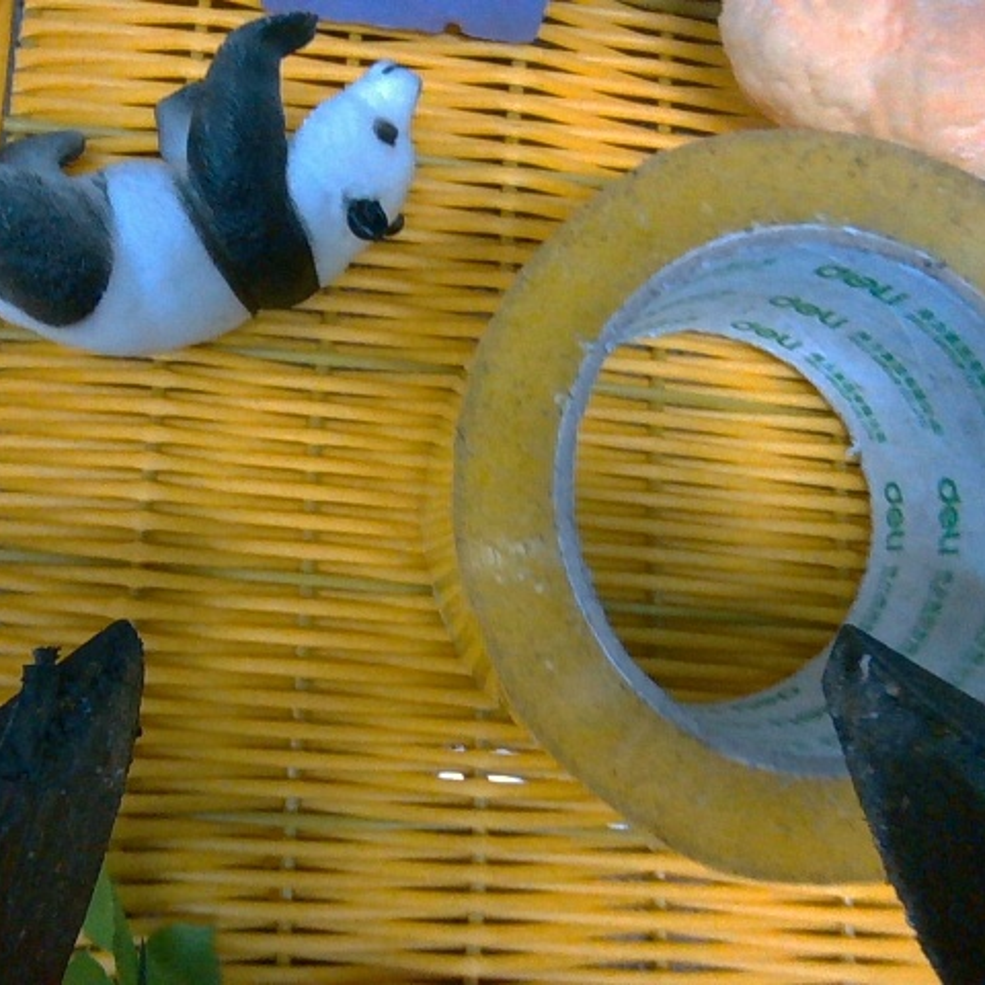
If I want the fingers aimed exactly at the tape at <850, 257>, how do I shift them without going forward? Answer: 6 centimeters to the right, 4 centimeters up.
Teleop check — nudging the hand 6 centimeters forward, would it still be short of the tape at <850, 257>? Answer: No.
